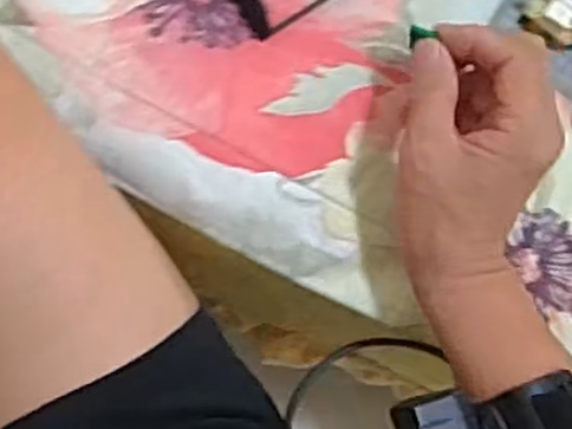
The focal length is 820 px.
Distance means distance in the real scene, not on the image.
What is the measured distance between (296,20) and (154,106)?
0.096 m

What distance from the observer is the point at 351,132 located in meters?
0.481

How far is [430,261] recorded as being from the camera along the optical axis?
17.16 inches

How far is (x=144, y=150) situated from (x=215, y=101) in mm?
47

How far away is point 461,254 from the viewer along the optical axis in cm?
42.9

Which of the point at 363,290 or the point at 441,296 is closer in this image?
the point at 441,296

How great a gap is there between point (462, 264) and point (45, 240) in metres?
0.205

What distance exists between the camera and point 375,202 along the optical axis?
0.481m

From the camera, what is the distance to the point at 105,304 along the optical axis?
0.398 metres

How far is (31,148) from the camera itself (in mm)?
362

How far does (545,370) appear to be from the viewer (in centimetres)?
42.1

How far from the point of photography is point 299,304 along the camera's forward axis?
58.9cm

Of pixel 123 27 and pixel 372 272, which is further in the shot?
pixel 372 272

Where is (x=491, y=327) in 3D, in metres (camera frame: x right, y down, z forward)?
(0.096, 0.056, 0.426)

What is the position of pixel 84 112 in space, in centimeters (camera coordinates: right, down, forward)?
(-11.1, -5.6, 44.3)

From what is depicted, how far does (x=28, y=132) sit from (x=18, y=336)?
10.0cm

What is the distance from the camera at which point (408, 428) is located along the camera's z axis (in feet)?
1.333

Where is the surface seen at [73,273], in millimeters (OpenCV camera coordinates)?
(-102, 28, 384)

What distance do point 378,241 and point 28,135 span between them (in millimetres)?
213

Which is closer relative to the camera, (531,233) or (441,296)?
(441,296)

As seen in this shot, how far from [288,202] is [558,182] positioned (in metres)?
0.158
